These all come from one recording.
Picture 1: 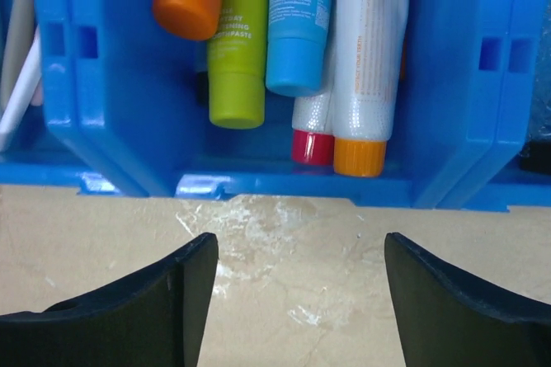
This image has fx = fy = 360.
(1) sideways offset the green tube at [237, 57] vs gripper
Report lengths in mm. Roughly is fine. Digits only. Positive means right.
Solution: -32
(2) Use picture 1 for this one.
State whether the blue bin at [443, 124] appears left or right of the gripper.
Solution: right
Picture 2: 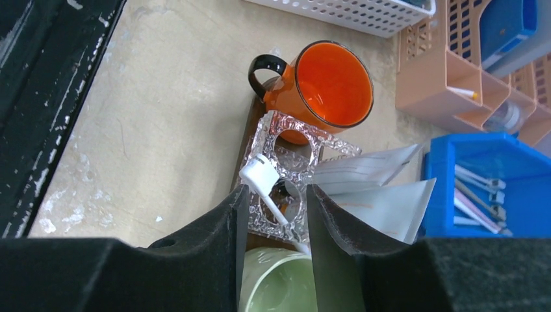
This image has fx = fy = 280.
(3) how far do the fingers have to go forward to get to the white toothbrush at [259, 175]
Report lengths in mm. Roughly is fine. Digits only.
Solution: 33
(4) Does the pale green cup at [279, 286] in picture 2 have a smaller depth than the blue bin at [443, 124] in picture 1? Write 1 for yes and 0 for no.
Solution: 0
